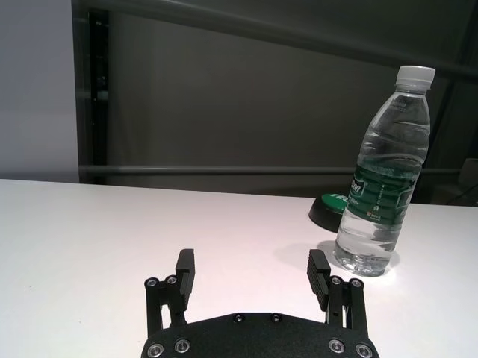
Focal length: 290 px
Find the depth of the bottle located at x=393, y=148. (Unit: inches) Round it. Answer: 11
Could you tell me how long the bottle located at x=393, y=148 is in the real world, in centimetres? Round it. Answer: 22
